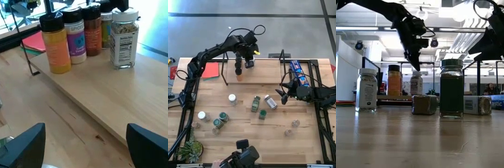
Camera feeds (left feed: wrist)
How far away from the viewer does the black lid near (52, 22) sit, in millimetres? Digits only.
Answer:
311
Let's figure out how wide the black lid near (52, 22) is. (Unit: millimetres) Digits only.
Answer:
39
